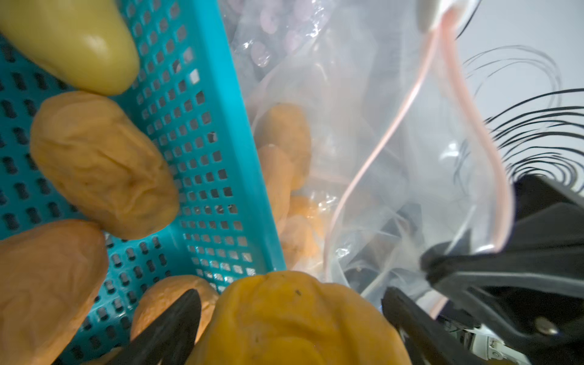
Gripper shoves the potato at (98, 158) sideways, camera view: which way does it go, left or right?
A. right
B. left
B
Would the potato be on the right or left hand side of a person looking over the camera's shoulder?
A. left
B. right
A
